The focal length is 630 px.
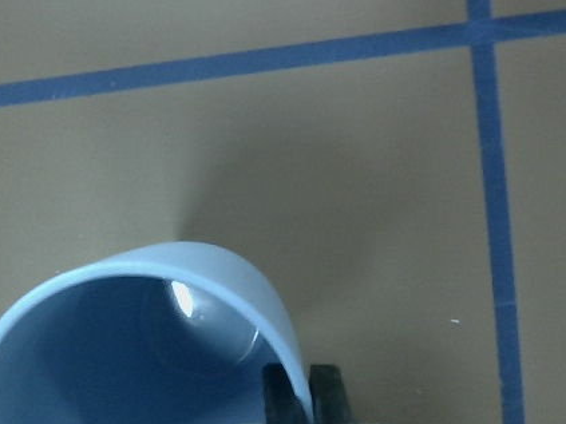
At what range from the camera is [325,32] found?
268 millimetres

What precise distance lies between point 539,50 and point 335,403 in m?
0.191

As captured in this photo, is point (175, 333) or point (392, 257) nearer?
point (175, 333)

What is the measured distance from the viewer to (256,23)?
0.269m

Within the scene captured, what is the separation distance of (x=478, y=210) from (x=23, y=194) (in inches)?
7.90

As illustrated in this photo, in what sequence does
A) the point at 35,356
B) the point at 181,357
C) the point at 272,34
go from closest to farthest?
the point at 35,356 < the point at 181,357 < the point at 272,34

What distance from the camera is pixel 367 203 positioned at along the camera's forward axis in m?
0.274

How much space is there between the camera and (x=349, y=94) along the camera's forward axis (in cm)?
27.0

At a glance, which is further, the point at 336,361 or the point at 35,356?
the point at 336,361

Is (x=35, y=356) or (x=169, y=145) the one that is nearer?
(x=35, y=356)

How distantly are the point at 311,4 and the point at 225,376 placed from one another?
0.516ft

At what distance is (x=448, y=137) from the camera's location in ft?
0.885

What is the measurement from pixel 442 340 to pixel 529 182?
7.7cm

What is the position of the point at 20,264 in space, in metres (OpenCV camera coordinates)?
(-0.120, 0.024, 0.282)

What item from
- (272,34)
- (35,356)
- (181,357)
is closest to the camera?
(35,356)

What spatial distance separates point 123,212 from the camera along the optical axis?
278mm

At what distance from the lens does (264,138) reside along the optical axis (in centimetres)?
27.3

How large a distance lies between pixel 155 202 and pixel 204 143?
34 millimetres

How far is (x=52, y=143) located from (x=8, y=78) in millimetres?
34

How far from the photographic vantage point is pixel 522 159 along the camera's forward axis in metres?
0.269

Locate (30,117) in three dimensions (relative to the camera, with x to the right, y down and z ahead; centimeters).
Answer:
(-11.2, -4.2, 27.6)

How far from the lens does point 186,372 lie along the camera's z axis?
24.8 centimetres

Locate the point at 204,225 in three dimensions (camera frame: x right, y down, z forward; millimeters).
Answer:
(-35, 6, 277)
